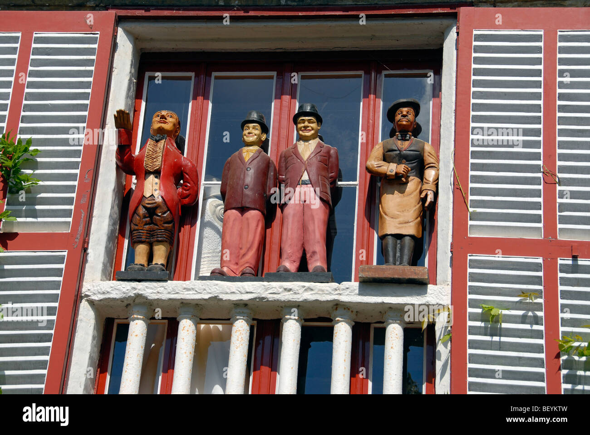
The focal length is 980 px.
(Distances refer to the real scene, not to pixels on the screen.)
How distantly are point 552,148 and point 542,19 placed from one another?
1.37 meters

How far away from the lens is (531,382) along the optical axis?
26.8 ft

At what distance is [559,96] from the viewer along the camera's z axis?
9180mm

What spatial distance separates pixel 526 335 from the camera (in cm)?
830

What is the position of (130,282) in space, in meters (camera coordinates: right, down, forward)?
(-1.47, 0.59, 8.84)

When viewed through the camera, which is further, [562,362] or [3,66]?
[3,66]

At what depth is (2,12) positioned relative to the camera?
398 inches

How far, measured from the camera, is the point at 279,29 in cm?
997

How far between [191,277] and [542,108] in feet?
11.9

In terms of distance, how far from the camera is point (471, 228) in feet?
28.8

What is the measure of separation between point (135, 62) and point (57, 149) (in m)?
1.35

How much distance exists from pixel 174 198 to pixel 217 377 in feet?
5.71

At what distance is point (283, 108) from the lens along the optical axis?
391 inches

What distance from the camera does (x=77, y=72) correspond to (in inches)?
386

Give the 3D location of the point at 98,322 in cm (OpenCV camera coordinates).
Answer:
(-179, 96, 895)

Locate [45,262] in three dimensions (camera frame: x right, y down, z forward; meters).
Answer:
(-2.28, 0.41, 8.98)

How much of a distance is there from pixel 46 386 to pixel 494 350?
3.84 m

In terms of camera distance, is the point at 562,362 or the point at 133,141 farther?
the point at 133,141

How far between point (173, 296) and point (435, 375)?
2.40 meters

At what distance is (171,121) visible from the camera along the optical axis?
962 centimetres
